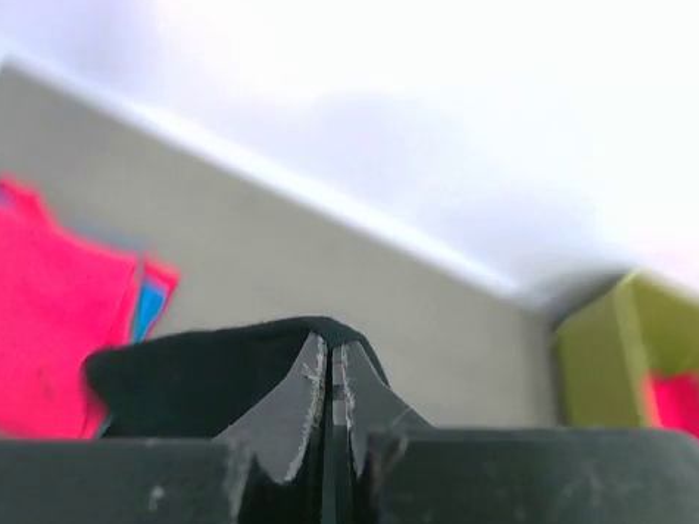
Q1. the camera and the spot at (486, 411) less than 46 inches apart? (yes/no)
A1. yes

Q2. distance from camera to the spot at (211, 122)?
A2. 76.4 centimeters

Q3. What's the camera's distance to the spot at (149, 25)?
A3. 66.1 centimeters

